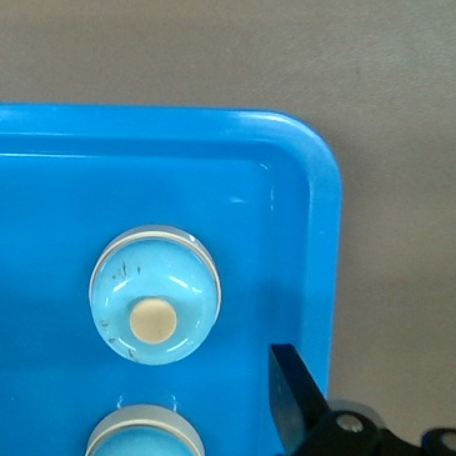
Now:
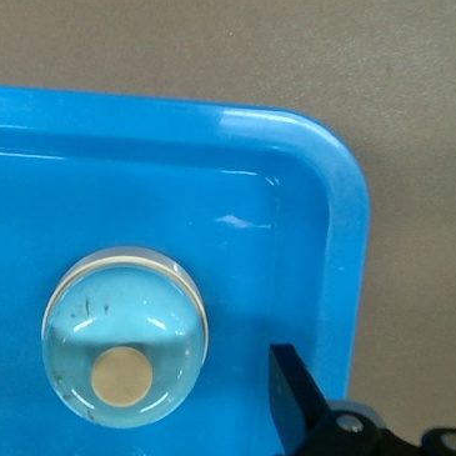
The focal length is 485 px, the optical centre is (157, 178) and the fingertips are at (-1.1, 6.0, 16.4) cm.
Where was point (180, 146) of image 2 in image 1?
[190, 143]
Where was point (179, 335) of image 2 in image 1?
[196, 291]
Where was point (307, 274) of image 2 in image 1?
[296, 239]
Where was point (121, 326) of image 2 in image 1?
[151, 283]
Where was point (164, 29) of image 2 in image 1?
[174, 50]
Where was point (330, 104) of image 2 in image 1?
[311, 102]
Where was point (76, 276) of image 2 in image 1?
[115, 248]
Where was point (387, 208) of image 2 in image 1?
[363, 184]
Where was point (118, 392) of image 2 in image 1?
[150, 332]
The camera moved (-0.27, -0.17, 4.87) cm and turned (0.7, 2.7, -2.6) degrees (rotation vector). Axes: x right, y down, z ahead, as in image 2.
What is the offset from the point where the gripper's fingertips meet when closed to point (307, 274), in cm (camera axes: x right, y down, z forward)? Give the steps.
Match in image 1: (296, 239)
Lens distortion: small
Without the rotation = (296, 239) rotated by (-0.7, -2.7, 2.6) degrees = (269, 250)
Disparity in x = 269 - 307 = -38 px
Pixels from centre = 269 - 157 = 112 px
Depth = (focal length * move right - pixels from centre * move ahead) / disparity = (485 * (-0.27) - 112 * 4.87) / (-38) = (-130.95 - 545.44) / (-38) = -676.39 / (-38) = 17.8 cm
Right of the camera = (x - centre x) * depth / focal length = (307 - 157) * 17.8 / 485 = 5.5 cm
Down from the camera = (y - centre y) * depth / focal length = (274 - 178) * 17.8 / 485 = 3.5 cm
Offset = (right, down, depth) - fingertips = (5.5, 3.5, 17.8) - (-1.1, 6.0, 16.4) = (6.6, -2.5, 1.4) cm
Is that point where the fingertips would close? no
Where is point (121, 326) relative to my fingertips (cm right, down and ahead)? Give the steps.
Match in image 1: (151, 283)
Lens distortion: small
Without the rotation = (151, 283) rotated by (-0.7, -2.7, 2.6) degrees = (123, 289)
Disparity in y = 289 - 326 = -37 px
Pixels from centre = 289 - 178 = 111 px
Depth = (focal length * move down - pixels from centre * move ahead) / disparity = (485 * (-0.17) - 111 * 4.87) / (-37) = (-82.45 - 540.57) / (-37) = -623.02 / (-37) = 16.8 cm
Right of the camera = (x - centre x) * depth / focal length = (121 - 157) * 16.8 / 485 = -1.2 cm
Down from the camera = (y - centre y) * depth / focal length = (326 - 178) * 16.8 / 485 = 5.1 cm
Offset = (right, down, depth) - fingertips = (-1.2, 5.1, 16.8) - (-1.1, 6.0, 16.4) = (-0.1, -0.9, 0.4) cm
Is that point where the fingertips would close? maybe
